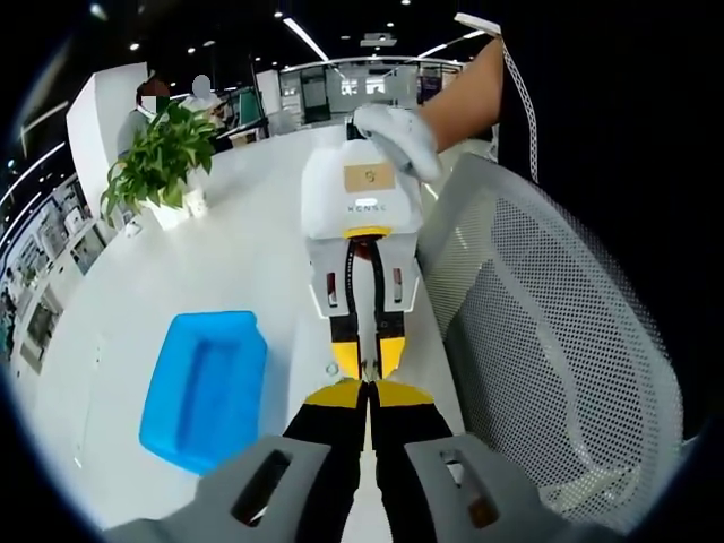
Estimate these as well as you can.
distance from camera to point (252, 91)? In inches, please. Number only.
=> 45.9
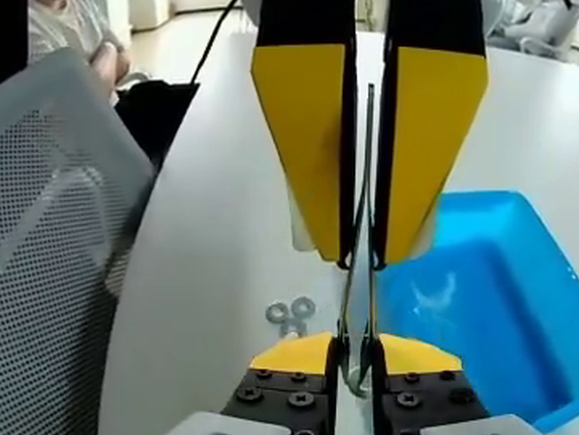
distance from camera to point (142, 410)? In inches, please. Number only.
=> 6.7
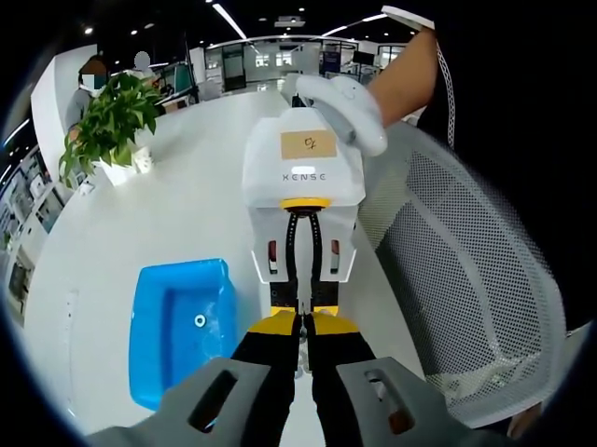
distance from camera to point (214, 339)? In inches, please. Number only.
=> 6.9
